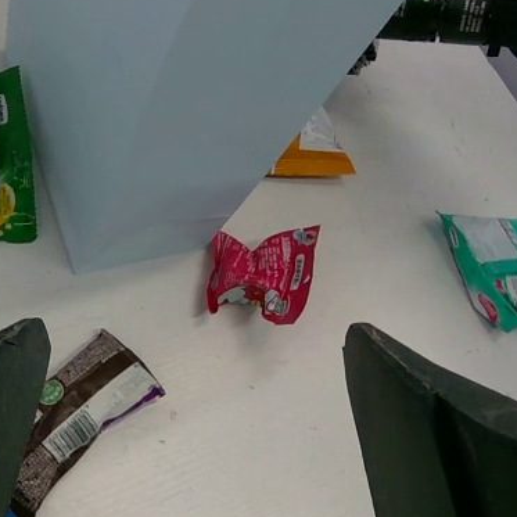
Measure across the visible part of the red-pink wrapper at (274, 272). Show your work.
True span ≈ 7.7 cm
Edge pixels: (212, 264), (313, 277)
Apparent span = sqrt((313 - 212)^2 + (277 - 264)^2) = 102 px
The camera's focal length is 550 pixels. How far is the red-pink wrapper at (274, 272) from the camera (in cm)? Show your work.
Depth = focal length * true span / apparent span = 550 * 7.7 / 102 = 41.5 cm
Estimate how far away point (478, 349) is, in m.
0.514
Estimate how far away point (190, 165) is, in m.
0.305
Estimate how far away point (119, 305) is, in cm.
39.3
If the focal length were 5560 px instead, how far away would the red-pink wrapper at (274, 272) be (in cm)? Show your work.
Depth = focal length * true span / apparent span = 5560 * 7.7 / 102 = 419.7 cm
